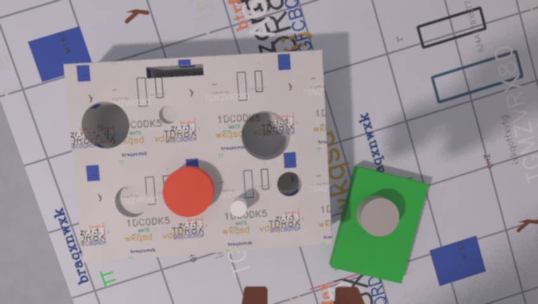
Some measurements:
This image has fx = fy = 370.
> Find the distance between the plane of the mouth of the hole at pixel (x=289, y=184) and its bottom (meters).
Around 0.028 m.
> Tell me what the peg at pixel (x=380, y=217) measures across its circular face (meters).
Around 0.030 m.
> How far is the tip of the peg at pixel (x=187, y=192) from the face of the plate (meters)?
Around 0.009 m.
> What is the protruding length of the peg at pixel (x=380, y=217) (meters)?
Around 0.013 m.
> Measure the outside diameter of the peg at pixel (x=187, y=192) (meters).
Around 0.035 m.
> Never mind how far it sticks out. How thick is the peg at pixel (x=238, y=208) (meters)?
Around 0.011 m.
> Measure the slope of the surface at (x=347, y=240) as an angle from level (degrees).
Around 0°.
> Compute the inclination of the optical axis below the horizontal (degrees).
Around 86°.
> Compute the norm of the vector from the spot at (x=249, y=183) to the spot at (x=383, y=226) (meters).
Around 0.112 m.
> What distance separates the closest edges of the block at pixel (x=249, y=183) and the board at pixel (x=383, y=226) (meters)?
Around 0.013 m.
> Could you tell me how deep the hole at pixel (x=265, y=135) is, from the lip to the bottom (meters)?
Around 0.034 m.
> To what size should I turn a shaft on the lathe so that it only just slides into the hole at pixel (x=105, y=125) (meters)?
Around 0.033 m.
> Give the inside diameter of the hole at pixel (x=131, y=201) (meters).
Around 0.023 m.
